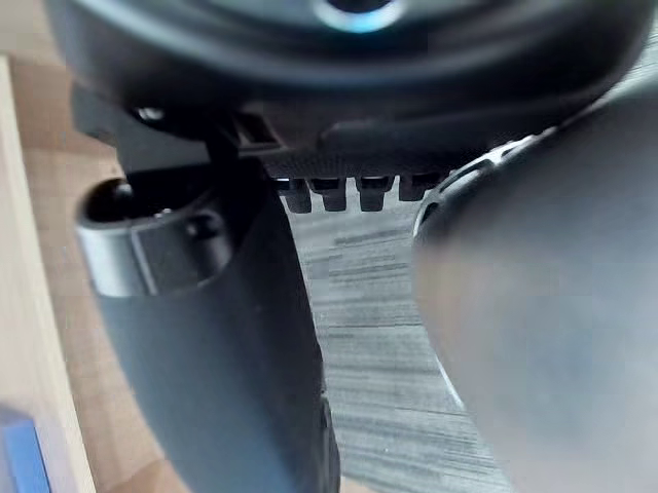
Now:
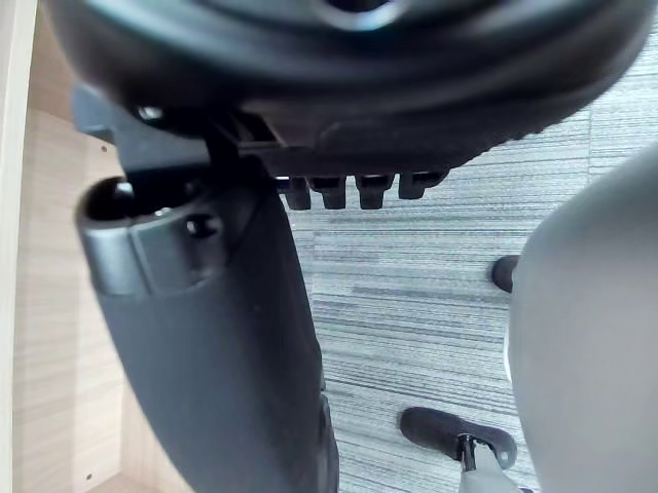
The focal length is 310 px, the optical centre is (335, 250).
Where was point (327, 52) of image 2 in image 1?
on the gripper
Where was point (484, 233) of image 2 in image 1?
hidden
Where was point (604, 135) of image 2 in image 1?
hidden
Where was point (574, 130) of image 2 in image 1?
hidden
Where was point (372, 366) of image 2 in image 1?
[359, 304]
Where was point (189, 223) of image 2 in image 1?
on the gripper
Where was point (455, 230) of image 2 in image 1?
hidden
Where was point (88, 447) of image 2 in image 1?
hidden
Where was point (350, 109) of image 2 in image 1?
on the gripper
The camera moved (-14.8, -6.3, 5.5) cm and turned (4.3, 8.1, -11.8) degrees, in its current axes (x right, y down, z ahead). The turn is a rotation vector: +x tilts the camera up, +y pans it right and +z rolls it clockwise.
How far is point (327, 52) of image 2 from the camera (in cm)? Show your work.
Match in image 1: it moves with the camera, so can't triangulate
Depth by eye ≈ 4.5 cm
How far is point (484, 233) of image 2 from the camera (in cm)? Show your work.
Match in image 1: hidden, so can't triangulate
Depth by eye ≈ 56.0 cm
